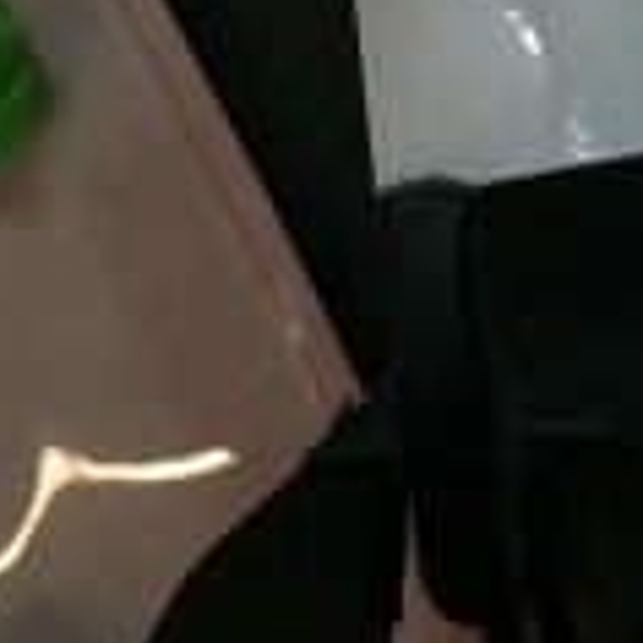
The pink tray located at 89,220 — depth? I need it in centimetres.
About 19.8 centimetres
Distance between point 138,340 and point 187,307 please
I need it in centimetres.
About 1.3 centimetres
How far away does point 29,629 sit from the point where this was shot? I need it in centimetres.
About 21.6 centimetres
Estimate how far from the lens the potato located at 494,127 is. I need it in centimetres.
Potato not found
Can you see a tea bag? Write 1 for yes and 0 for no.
0
